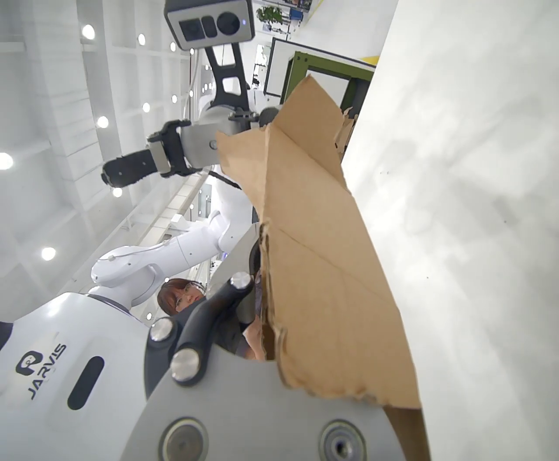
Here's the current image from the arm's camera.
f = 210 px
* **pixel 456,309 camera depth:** 8.7 inches
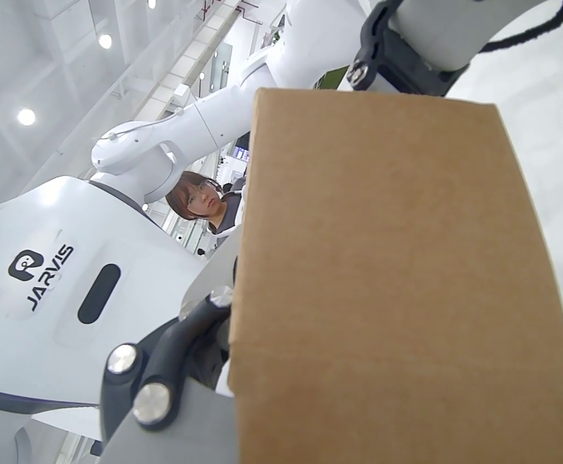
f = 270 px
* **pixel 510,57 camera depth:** 14.2 inches
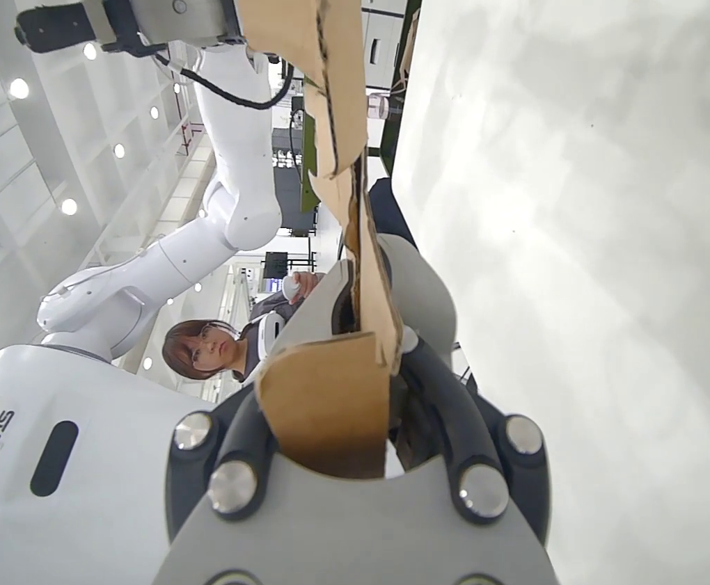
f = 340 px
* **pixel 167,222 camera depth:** 233.5 inches
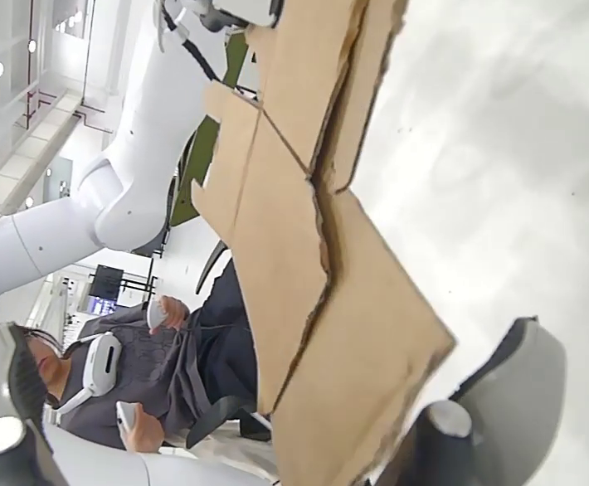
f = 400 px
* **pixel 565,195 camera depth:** 11.3 inches
